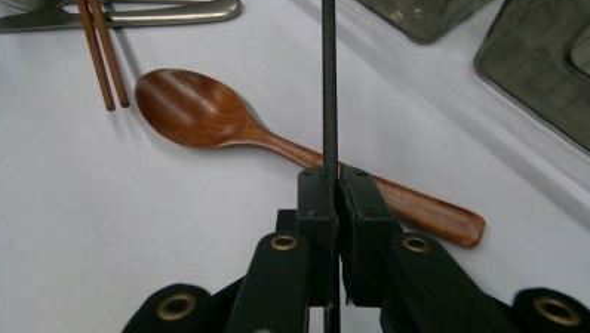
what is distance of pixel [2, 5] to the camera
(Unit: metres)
0.253 metres

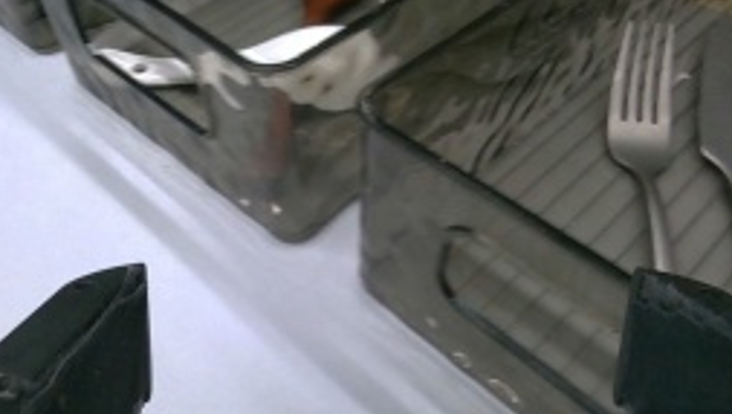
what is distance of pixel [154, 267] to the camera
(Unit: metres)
0.218 metres

